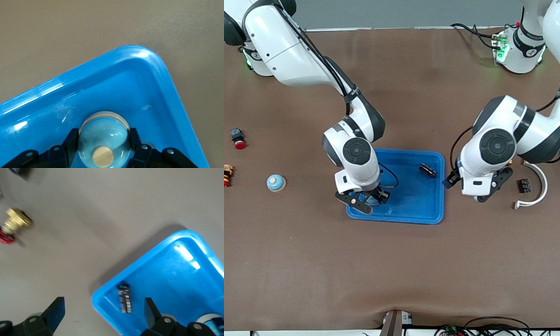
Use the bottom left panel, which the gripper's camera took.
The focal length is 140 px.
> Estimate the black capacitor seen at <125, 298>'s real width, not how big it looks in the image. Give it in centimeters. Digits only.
2.5
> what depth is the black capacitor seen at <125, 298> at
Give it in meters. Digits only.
0.293
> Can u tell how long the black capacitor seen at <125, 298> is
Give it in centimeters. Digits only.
6.7
